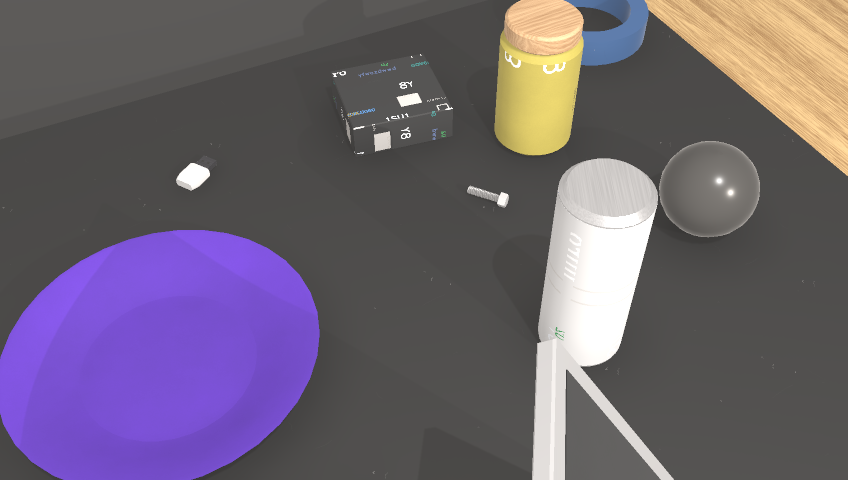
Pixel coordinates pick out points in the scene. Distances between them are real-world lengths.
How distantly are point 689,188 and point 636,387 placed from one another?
140 mm

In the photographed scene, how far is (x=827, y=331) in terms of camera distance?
1.859 feet

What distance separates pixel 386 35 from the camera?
0.795m

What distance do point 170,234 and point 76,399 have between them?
126 mm

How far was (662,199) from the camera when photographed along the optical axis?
60.7 centimetres

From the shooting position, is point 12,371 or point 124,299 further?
point 124,299

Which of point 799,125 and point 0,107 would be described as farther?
point 799,125

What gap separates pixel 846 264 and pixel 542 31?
0.869ft

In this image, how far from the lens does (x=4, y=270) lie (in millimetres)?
609

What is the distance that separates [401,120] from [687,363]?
27.7 cm

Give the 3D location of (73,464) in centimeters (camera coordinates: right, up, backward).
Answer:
(-19.5, -12.5, -48.6)

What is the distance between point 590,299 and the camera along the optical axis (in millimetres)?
496

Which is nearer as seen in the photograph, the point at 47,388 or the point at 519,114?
the point at 47,388

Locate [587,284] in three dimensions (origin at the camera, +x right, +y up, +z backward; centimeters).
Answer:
(9.1, -2.5, -48.8)

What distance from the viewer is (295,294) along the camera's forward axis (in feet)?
1.852

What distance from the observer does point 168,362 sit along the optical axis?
0.550 m

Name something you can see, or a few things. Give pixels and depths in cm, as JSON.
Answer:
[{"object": "can", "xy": [595, 256], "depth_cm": 47.0}, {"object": "plug", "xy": [196, 173], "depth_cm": 66.2}]

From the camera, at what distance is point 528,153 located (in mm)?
674
